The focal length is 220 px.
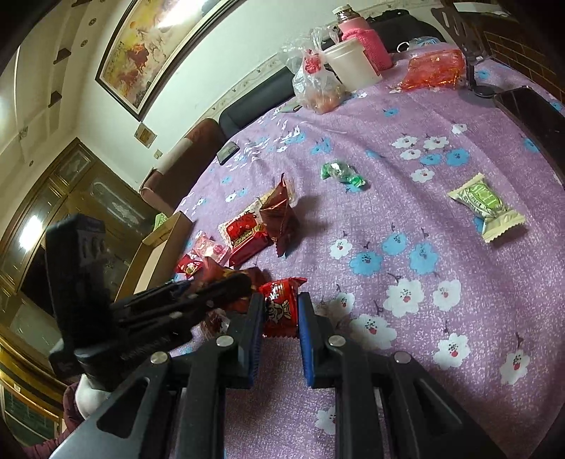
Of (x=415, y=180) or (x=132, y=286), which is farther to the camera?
(x=132, y=286)

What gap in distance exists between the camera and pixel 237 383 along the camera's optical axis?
0.063 metres

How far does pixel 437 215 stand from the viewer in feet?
0.389

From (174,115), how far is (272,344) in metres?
2.452

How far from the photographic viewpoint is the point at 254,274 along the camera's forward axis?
19.0 cm

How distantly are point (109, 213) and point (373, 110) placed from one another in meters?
3.573

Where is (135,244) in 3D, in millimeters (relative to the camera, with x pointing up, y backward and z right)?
(-10, -2864, -2246)

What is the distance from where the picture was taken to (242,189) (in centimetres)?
36.7

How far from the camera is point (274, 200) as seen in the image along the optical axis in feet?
0.645

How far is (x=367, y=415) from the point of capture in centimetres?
4.1

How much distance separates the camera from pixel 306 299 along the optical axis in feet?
0.357

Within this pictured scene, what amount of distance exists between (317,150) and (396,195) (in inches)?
6.29

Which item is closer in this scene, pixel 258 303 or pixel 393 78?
pixel 258 303

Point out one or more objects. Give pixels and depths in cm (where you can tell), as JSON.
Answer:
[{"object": "green candy", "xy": [342, 173], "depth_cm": 19.7}, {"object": "pale green packet", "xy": [485, 208]}, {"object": "cardboard box", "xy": [159, 240], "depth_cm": 50.4}, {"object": "small red candy packet", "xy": [280, 307], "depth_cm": 11.5}]

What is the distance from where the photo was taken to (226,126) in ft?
5.284

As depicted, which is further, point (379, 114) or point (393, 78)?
point (393, 78)

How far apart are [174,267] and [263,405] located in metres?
0.314

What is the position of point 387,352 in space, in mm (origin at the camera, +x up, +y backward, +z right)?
(-59, -96, 59)
